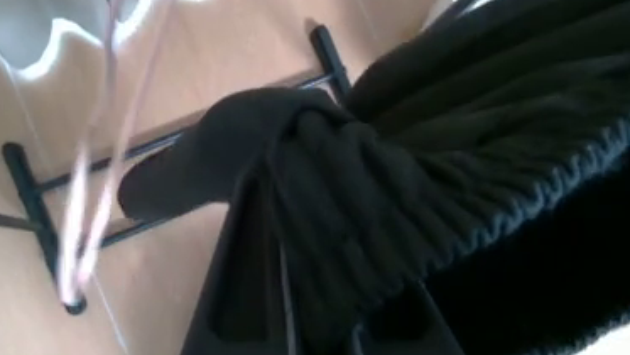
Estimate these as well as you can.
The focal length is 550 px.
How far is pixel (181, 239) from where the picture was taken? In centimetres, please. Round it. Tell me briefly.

From the lens, pixel (181, 239) is about 123 cm away.

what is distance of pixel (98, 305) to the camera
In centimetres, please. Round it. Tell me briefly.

In this image, the depth of pixel (98, 305) is roughly 118 cm.

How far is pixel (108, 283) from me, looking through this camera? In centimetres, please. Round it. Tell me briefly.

The estimated depth of pixel (108, 283) from the camera is 119 cm.

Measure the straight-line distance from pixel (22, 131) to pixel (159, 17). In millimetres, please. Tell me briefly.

The real-world distance between pixel (22, 131) and pixel (159, 17) is approximately 408 mm.

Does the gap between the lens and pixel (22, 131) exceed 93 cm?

Yes

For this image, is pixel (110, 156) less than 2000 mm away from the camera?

Yes

